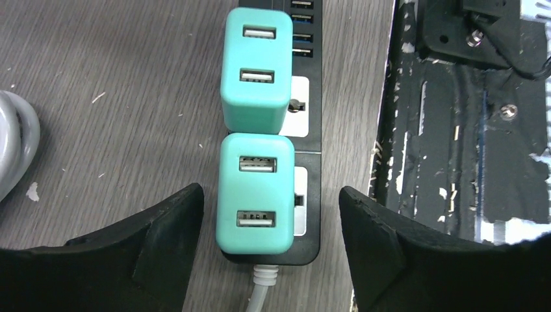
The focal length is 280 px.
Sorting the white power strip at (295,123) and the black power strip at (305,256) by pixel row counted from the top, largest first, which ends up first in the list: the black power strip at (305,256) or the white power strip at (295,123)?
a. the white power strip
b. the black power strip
b.
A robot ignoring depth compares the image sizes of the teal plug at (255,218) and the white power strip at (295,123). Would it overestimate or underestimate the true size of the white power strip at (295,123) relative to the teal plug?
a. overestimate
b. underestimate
b.
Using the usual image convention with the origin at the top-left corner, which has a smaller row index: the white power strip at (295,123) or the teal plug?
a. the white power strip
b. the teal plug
a.
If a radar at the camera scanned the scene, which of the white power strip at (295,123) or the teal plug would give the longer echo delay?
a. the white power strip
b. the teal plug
a.
